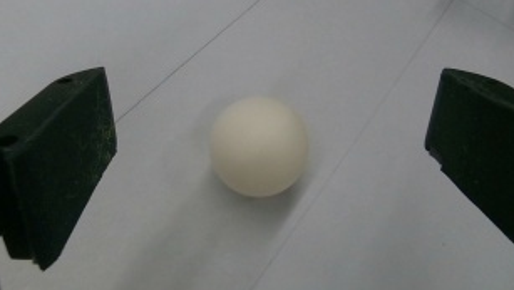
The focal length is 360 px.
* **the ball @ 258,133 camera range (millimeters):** 132
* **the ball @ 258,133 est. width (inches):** 1.5
